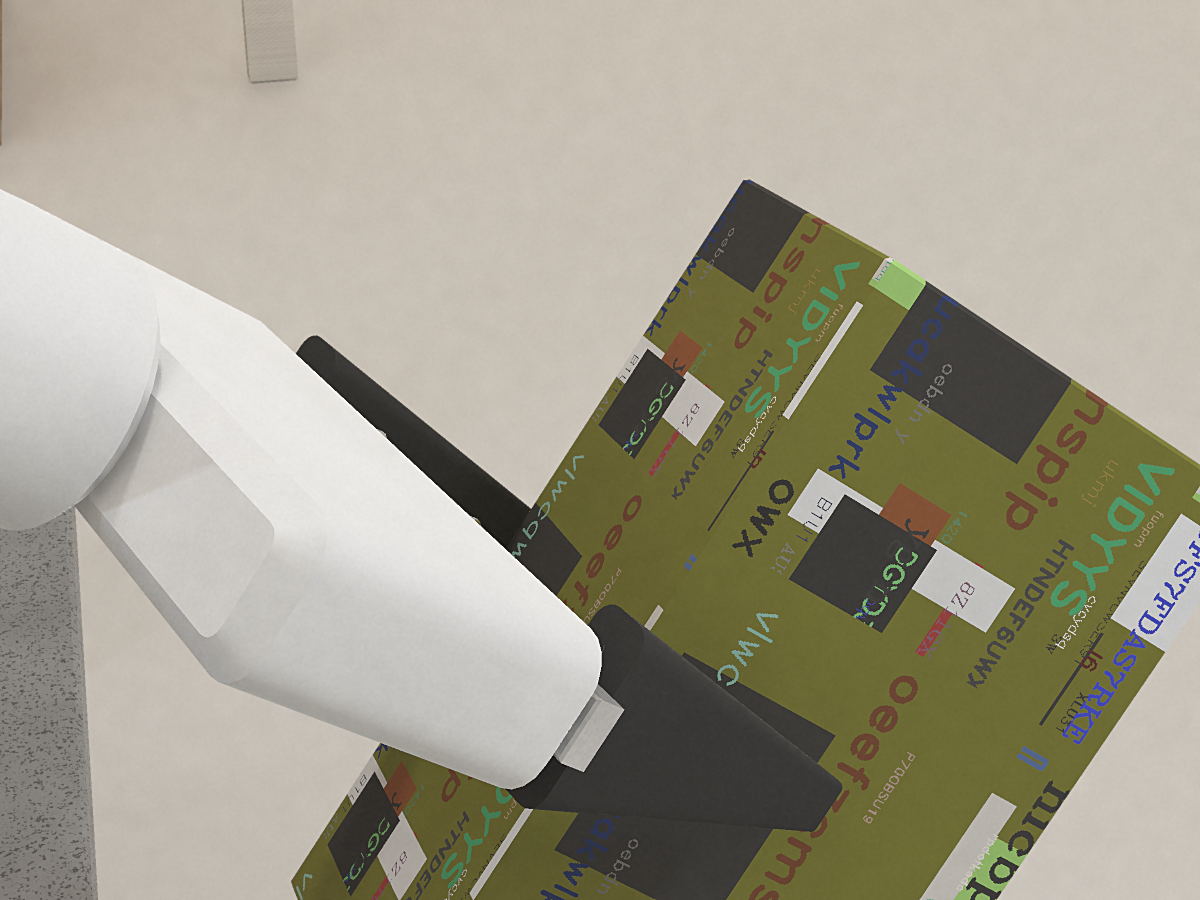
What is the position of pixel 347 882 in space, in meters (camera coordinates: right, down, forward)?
(-0.049, 0.084, 0.461)

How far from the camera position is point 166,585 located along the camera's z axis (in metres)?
0.32

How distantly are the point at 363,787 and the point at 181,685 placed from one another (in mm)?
1473

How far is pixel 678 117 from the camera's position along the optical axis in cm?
320.6

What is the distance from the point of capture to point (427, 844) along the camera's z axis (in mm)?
441

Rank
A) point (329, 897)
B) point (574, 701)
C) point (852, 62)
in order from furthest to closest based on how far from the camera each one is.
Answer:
point (852, 62), point (329, 897), point (574, 701)

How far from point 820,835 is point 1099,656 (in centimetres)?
6.2

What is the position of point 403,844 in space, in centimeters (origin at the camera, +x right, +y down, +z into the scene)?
(-3.7, 7.5, 44.9)

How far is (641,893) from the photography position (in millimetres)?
427

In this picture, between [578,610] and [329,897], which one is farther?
[329,897]

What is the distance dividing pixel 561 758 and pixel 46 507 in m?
0.08

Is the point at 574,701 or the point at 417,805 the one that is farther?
the point at 417,805

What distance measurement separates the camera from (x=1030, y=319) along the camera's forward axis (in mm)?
2567

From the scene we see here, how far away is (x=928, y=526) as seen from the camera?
0.42 meters

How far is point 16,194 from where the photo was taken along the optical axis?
296.6 cm

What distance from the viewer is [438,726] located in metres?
0.33

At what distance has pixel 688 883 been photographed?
0.43 metres

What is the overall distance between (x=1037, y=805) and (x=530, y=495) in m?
1.77

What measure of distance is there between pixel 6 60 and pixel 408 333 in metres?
1.23

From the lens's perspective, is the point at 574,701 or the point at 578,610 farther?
the point at 578,610

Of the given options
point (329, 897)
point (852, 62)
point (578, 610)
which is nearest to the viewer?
point (578, 610)

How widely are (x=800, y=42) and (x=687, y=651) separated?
3178 mm

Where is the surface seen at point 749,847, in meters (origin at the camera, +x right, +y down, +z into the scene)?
(0.027, 0.072, 0.431)
